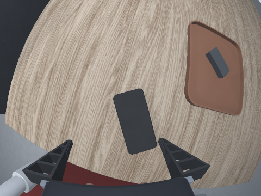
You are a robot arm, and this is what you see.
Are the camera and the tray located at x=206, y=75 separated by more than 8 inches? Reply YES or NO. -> YES
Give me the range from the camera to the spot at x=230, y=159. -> 11.2 inches
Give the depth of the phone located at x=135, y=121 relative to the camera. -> 10.3 inches
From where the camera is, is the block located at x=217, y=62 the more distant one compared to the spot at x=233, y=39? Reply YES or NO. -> NO
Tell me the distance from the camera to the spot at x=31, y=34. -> 10.4 inches
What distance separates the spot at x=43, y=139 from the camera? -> 10.0 inches
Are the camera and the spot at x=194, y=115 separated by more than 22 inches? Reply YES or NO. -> NO
